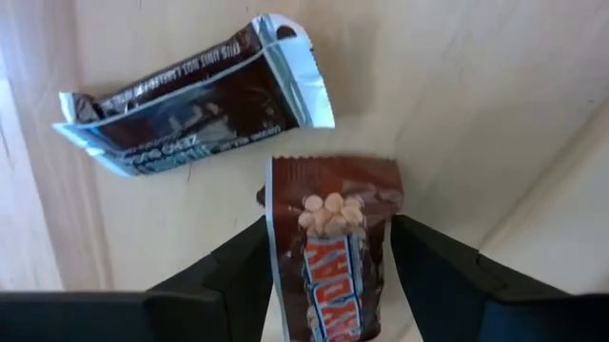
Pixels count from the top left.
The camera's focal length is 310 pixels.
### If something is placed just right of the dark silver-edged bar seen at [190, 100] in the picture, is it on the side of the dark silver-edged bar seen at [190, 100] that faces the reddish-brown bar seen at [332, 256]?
yes

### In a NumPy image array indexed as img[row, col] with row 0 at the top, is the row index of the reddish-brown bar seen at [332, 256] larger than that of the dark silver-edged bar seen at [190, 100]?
yes

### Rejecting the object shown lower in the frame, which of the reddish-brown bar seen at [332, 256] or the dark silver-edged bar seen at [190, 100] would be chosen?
the dark silver-edged bar

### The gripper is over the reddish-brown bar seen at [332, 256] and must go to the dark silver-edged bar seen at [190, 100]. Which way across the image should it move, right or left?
left

